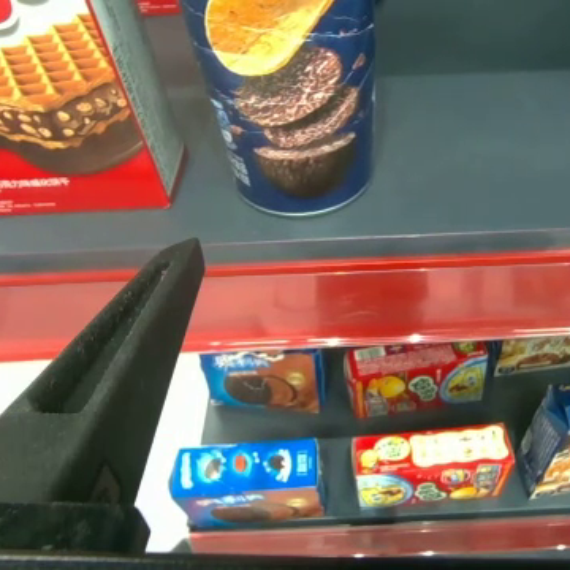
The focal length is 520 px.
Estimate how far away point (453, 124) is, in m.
0.275
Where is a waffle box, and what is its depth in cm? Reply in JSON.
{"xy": [11, 86], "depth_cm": 19.0}
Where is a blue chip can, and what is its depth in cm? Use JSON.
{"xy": [284, 49], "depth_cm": 18.1}
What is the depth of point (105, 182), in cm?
23.0
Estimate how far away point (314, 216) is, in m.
0.237
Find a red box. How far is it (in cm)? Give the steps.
Location: (445, 464)
Opposite edges: (355, 473), (513, 458)
Size in the image = √((513 - 355)² + (473 - 458)²) = 159 px
True size ≈ 14.6 cm
Depth = focal length · true size / size in the image = 520 · 14.6 / 159 = 47.7 cm
